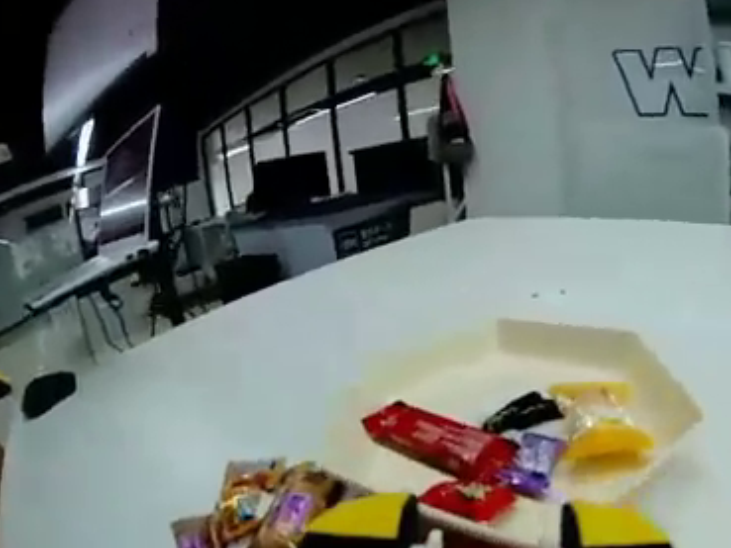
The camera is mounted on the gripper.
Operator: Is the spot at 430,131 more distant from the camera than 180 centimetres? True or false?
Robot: true
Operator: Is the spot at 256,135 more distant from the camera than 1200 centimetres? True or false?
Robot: false
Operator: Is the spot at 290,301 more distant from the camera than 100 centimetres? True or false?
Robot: false
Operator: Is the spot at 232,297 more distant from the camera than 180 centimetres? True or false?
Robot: true
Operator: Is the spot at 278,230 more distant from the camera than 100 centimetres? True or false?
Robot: true
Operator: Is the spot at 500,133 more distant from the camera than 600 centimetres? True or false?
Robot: false
